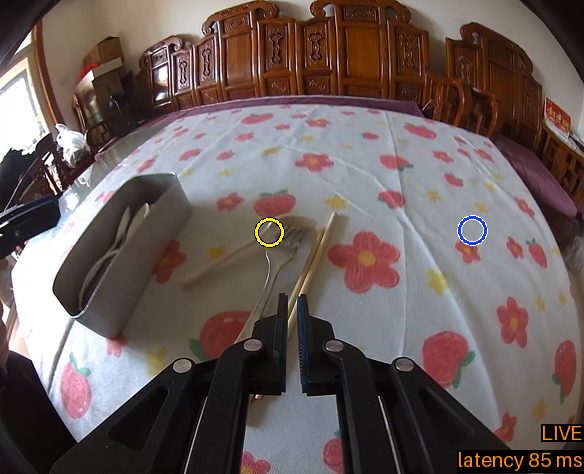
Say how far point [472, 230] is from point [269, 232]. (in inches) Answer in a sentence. I'd say 9.5in.
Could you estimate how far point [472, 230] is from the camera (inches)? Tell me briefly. About 8.0in from the camera.
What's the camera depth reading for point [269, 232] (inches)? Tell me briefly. Approximately 8.9in.
